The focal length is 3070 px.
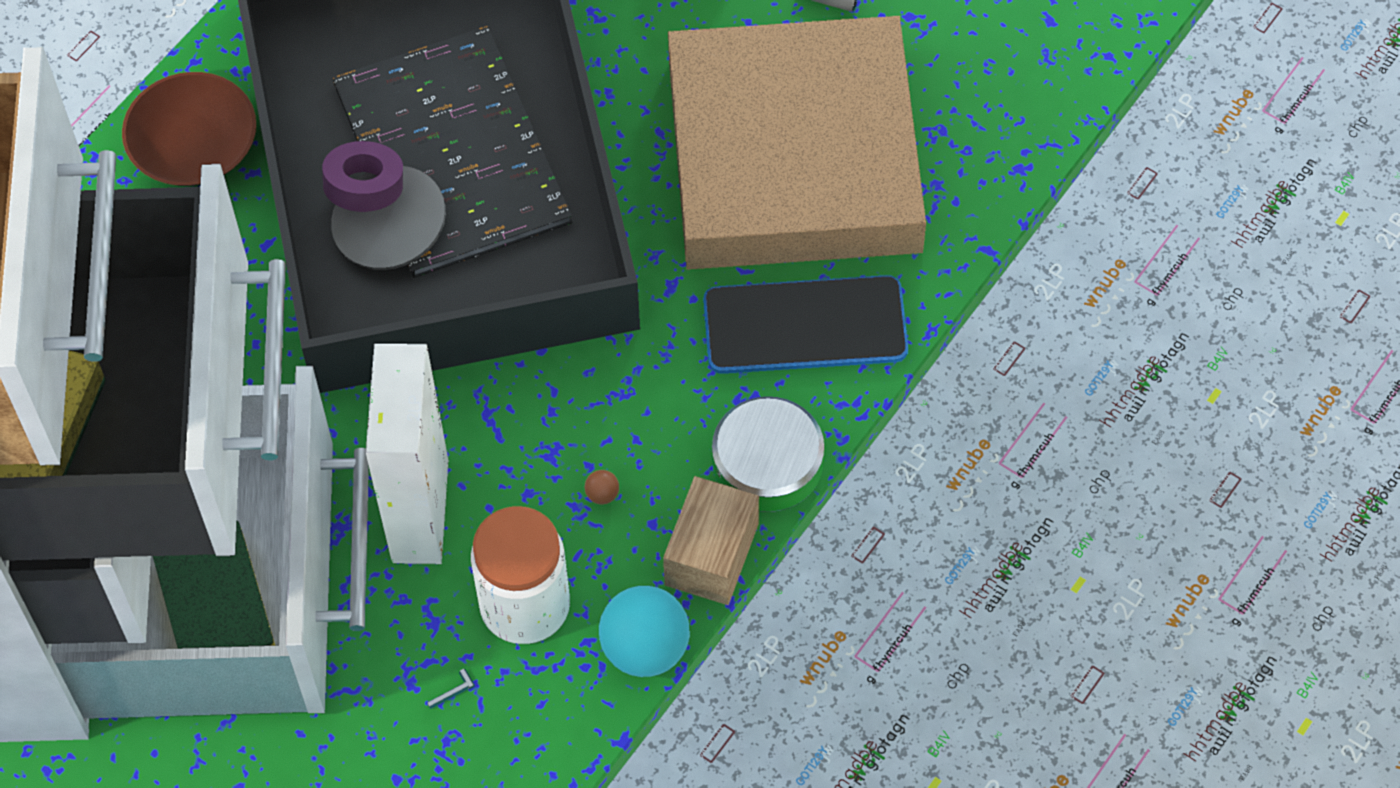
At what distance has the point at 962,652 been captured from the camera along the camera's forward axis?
3.229 metres

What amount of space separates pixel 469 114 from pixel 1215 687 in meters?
1.152

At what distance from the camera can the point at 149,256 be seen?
207.9 cm

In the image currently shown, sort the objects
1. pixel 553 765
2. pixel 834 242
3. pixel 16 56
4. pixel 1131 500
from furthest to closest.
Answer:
pixel 16 56
pixel 1131 500
pixel 834 242
pixel 553 765

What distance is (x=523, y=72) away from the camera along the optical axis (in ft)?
8.275

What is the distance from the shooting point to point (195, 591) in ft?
7.454

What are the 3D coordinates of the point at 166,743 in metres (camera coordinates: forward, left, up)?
(2.257, 0.392, -0.257)

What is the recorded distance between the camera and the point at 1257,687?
3207mm

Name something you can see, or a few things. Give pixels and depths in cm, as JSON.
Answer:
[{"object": "sponge", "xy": [214, 599], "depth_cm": 226.9}, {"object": "hex key", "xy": [454, 691], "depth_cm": 226.8}]

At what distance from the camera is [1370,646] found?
3.227 metres

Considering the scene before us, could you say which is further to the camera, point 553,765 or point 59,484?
point 553,765

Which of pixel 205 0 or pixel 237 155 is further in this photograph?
pixel 205 0

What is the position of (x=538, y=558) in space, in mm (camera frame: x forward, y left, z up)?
(2203, 116, -118)

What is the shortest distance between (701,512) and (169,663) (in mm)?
406

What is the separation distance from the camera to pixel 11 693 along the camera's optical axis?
2.177 m

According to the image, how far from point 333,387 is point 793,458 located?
1.200ft

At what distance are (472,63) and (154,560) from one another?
506 mm

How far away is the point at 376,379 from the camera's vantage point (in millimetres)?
2182
